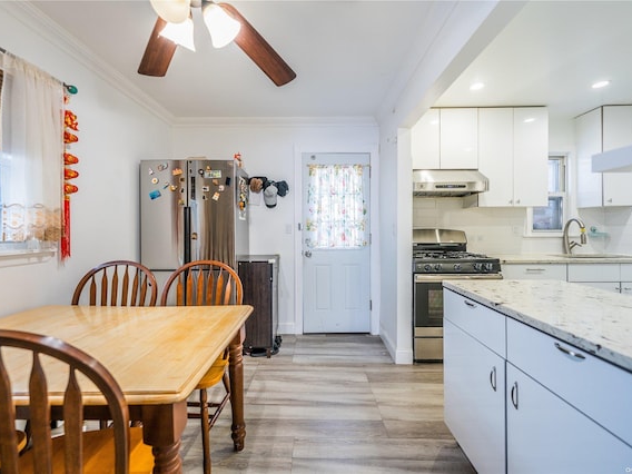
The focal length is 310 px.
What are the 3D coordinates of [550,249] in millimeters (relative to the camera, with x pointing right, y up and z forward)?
(2579, -140, 3453)

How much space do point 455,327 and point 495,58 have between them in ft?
6.48

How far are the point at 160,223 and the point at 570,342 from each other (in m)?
2.90

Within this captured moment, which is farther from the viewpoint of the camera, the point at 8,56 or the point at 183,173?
the point at 183,173

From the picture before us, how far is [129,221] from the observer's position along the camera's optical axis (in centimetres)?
268

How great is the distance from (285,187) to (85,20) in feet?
6.83

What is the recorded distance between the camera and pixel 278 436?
180 cm

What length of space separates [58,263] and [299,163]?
2.39 meters

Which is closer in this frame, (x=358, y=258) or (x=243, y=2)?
(x=243, y=2)

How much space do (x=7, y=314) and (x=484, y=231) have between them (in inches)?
156

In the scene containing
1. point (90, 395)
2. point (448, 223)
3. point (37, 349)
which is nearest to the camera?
point (37, 349)

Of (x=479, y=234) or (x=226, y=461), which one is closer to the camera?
(x=226, y=461)

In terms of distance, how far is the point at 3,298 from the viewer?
1.54 metres

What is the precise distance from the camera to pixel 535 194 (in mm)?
3153

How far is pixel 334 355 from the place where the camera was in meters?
2.97

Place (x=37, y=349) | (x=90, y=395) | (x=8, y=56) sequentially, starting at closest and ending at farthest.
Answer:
1. (x=37, y=349)
2. (x=90, y=395)
3. (x=8, y=56)

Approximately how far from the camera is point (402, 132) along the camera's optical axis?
9.10 ft

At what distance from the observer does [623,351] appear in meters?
0.73

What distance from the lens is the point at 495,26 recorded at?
142cm

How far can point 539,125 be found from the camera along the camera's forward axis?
3.12 m

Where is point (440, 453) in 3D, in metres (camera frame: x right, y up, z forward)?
(0.66, -1.16, 1.67)

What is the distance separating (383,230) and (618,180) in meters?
2.34

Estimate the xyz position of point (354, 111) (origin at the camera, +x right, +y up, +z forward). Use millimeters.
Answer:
(410, 1343, 3312)
